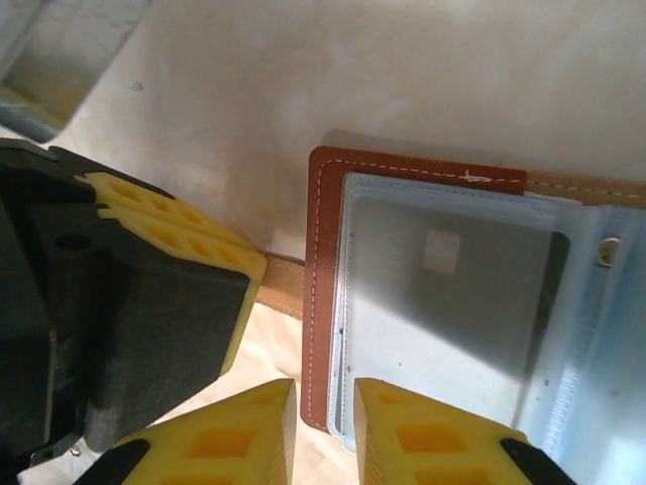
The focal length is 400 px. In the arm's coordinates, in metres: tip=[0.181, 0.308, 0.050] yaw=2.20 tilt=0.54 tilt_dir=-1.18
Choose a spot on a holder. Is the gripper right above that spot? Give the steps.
Holder: at (321, 254)
Going straight down, the gripper lands at: (378, 334)
Offset right in the image ≈ -0.021 m
Offset up in the image ≈ 0.021 m
Image right, in the arm's axes = (cos(yaw), sin(yaw)) = (cos(2.20), sin(2.20)) = (-0.589, 0.808)
Image up, in the arm's axes = (-sin(yaw), cos(yaw)) = (-0.808, -0.589)
Move = offset right × image right + offset up × image up = -0.021 × (-0.589, 0.808) + 0.021 × (-0.808, -0.589) = (-0.005, -0.029) m
New position = tip + move = (0.181, 0.308) + (-0.005, -0.029) = (0.176, 0.279) m
Length of the move = √((-0.005)² + (-0.029)²) = 0.029 m
Lined up (within 0.02 m)? 0.029 ≥ 0.02, so no
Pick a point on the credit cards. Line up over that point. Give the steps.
Credit cards: at (454, 304)
Going straight down, the gripper lands at: (378, 334)
Offset right in the image ≈ 0.021 m
Offset up in the image ≈ 0.016 m
Image right, in the arm's axes = (cos(yaw), sin(yaw)) = (cos(2.20), sin(2.20)) = (-0.589, 0.808)
Image up, in the arm's axes = (-sin(yaw), cos(yaw)) = (-0.808, -0.589)
Move = offset right × image right + offset up × image up = 0.021 × (-0.589, 0.808) + 0.016 × (-0.808, -0.589) = (-0.025, 0.008) m
New position = tip + move = (0.181, 0.308) + (-0.025, 0.008) = (0.156, 0.316) m
Length of the move = √((-0.025)² + 0.008²) = 0.026 m
Lined up before moving (within 0.02 m)? 0.026 ≥ 0.02, so no
